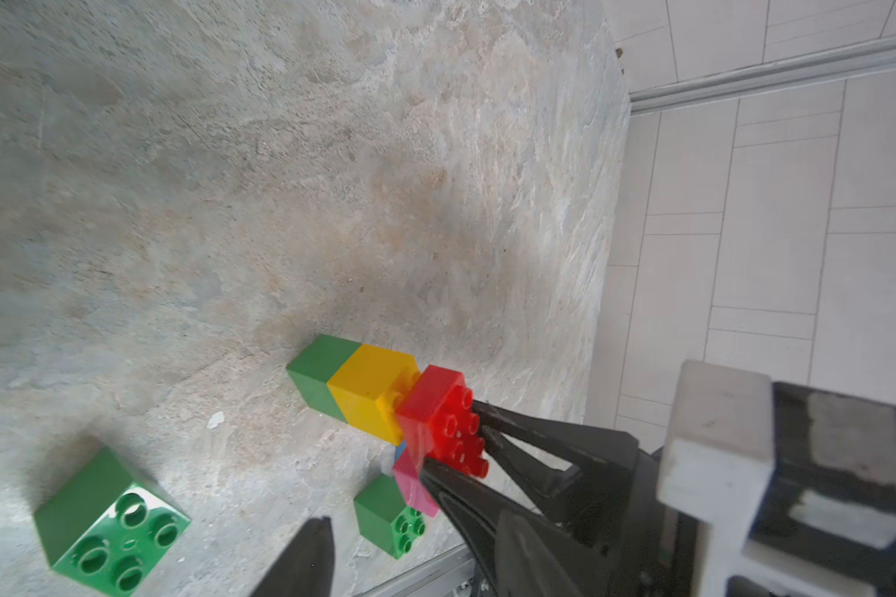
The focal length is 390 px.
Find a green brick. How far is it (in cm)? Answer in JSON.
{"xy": [111, 523], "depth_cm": 13.6}
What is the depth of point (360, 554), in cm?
28.8
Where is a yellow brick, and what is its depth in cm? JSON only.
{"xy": [372, 382], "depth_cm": 19.0}
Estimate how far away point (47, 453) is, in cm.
14.8
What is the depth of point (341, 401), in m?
0.20
